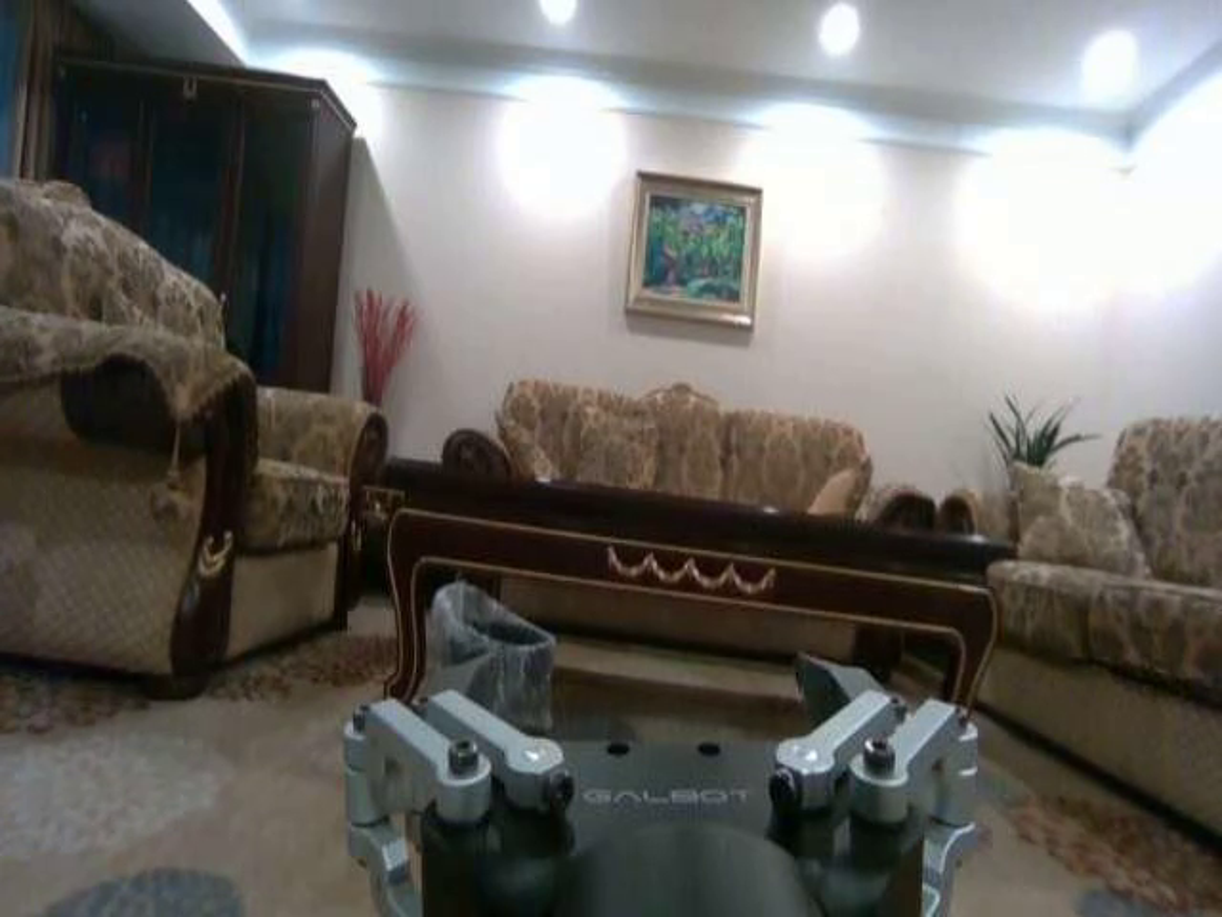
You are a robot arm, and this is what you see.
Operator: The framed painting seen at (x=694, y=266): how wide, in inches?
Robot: Approximately 29.8 in
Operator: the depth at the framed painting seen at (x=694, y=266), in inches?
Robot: Approximately 147.0 in
